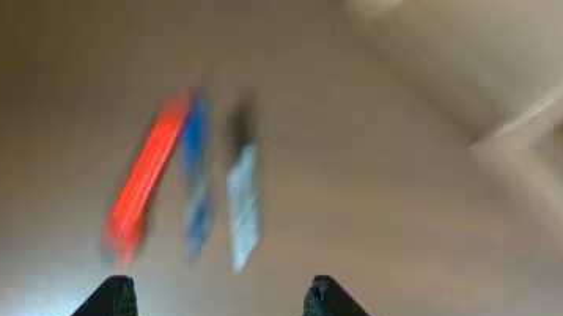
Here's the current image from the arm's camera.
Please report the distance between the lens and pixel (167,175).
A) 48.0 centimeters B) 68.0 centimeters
A
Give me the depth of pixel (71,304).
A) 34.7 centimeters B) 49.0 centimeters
B
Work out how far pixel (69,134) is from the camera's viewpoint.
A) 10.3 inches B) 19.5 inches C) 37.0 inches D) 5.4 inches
B
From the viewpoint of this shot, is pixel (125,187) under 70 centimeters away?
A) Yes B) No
A
